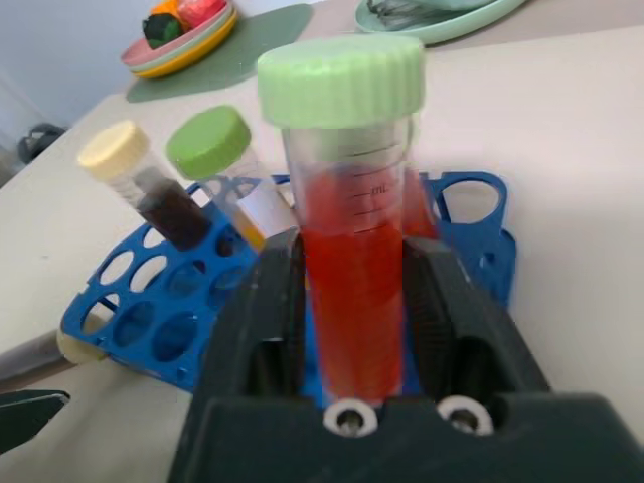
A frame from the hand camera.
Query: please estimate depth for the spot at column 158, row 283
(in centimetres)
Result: ~22.5 centimeters
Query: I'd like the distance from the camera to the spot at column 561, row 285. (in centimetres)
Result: ~18.0 centimeters
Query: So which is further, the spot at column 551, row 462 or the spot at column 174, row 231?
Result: The spot at column 174, row 231
